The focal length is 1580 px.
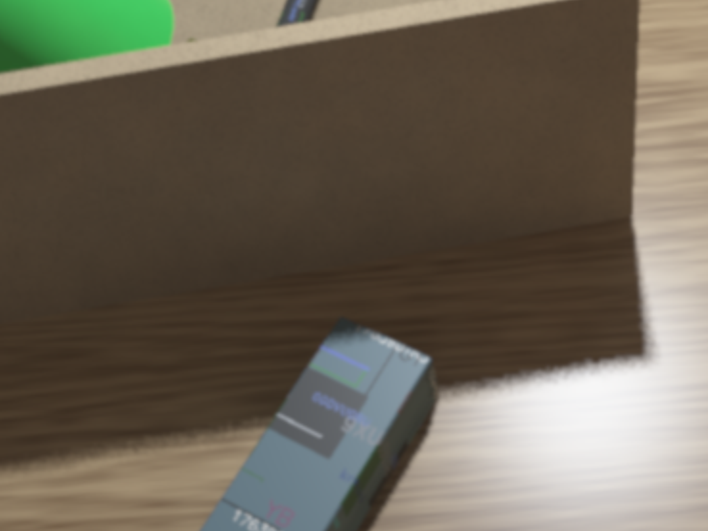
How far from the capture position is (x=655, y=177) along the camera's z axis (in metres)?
0.755

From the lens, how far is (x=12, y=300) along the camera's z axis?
2.442 feet

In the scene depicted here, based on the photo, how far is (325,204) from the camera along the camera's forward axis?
2.314ft

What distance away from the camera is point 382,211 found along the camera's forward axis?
71.6cm

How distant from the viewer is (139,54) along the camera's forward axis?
0.614 meters

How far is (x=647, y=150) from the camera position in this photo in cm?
76.3
